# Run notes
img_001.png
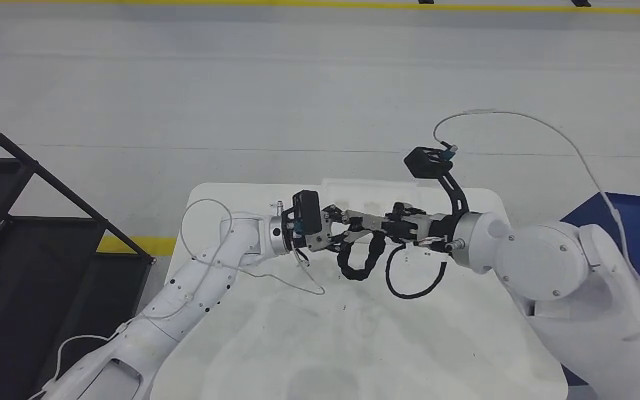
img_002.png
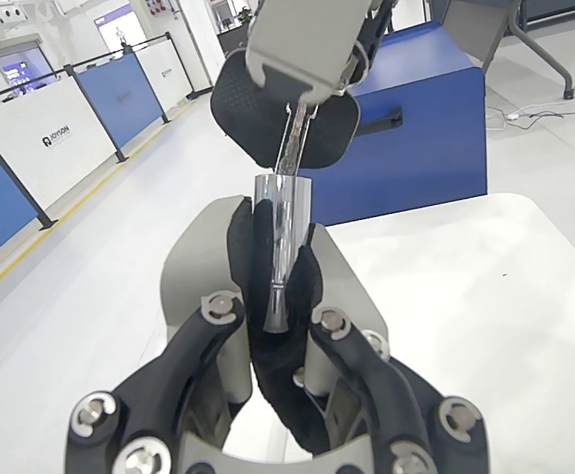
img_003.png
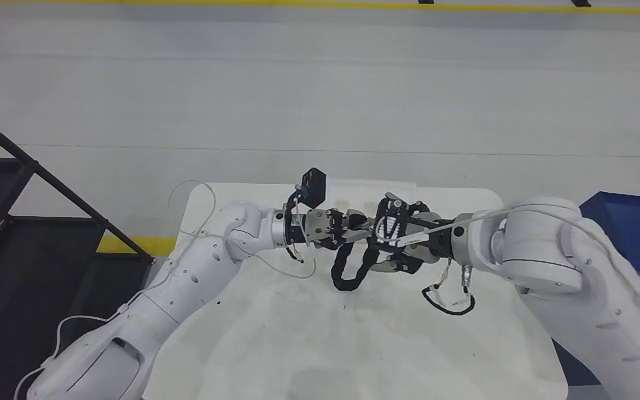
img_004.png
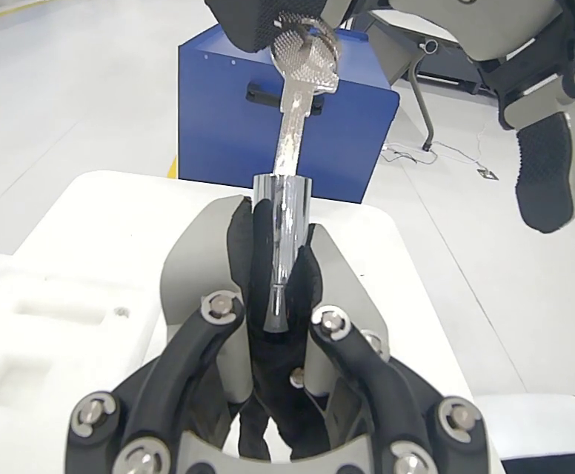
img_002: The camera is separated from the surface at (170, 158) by 384 cm.
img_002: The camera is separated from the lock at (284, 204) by 11 cm.
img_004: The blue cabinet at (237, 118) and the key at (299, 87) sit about 58 cm from each other.
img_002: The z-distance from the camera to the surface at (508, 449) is 32 cm.
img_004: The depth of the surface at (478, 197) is 222 cm.
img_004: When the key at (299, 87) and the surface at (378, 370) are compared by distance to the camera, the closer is the surface at (378, 370).
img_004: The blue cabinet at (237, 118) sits 67 cm from the camera.
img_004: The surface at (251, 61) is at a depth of 62 cm.
